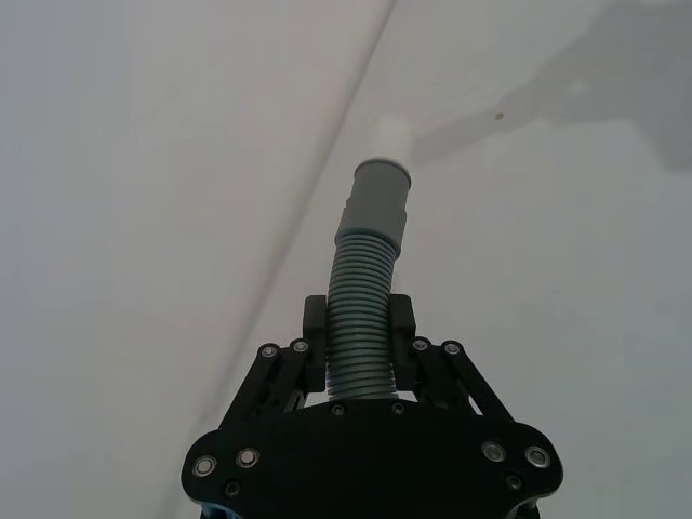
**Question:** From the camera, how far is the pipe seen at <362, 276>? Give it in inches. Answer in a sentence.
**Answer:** The pipe seen at <362, 276> sits about 6.2 inches away.

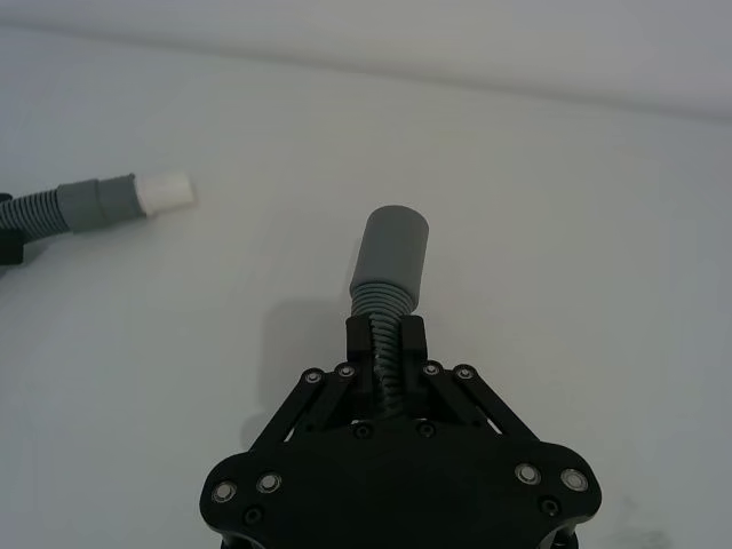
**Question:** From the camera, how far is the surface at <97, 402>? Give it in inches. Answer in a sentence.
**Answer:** The surface at <97, 402> sits about 7.0 inches away.

